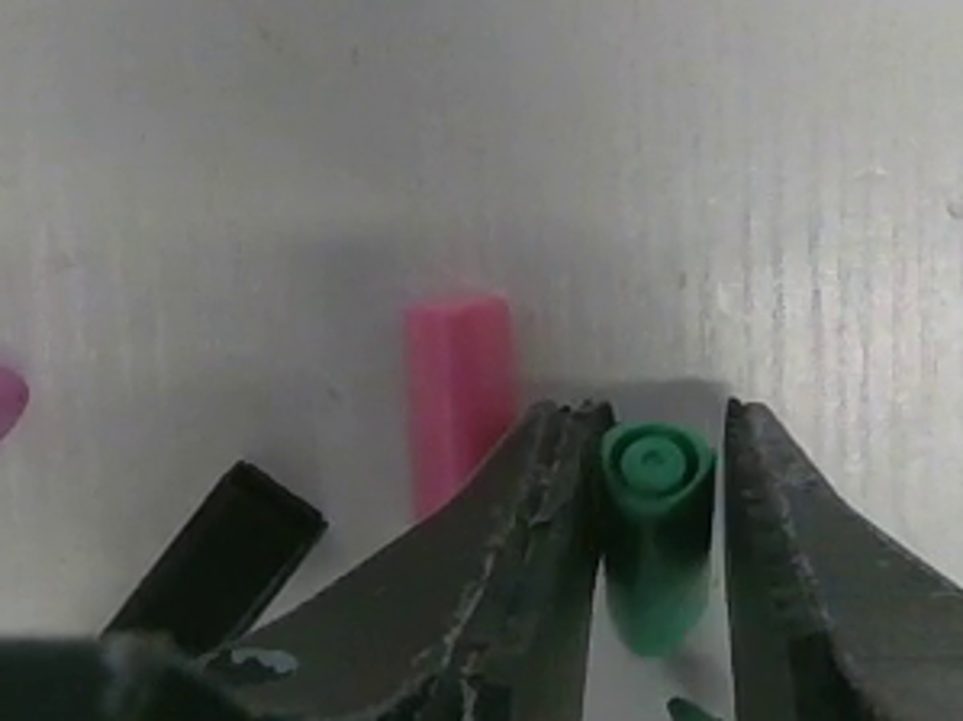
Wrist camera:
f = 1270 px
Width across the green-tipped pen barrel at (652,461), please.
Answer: 1.1 cm
